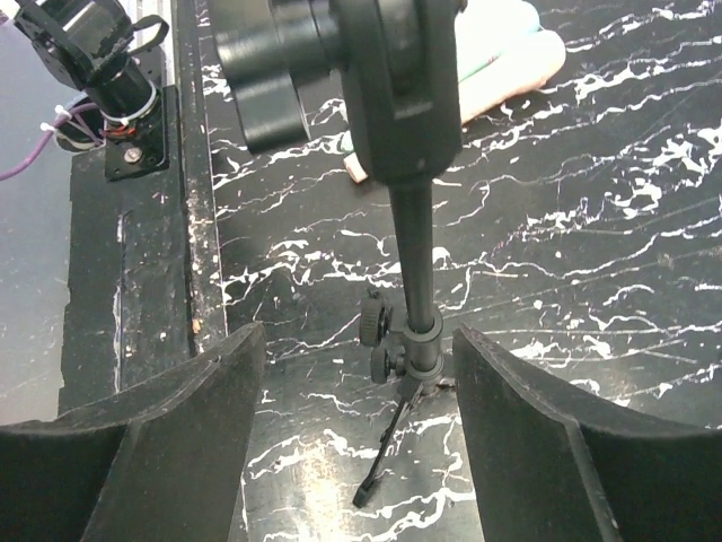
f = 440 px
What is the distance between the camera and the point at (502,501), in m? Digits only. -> 0.097
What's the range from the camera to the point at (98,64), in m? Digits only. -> 0.419
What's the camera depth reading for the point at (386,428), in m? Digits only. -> 0.330
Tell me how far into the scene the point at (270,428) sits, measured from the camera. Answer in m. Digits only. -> 0.343
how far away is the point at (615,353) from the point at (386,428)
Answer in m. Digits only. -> 0.180
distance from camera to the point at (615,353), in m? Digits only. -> 0.328
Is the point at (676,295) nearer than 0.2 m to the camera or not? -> no
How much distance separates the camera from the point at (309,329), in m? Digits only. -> 0.372
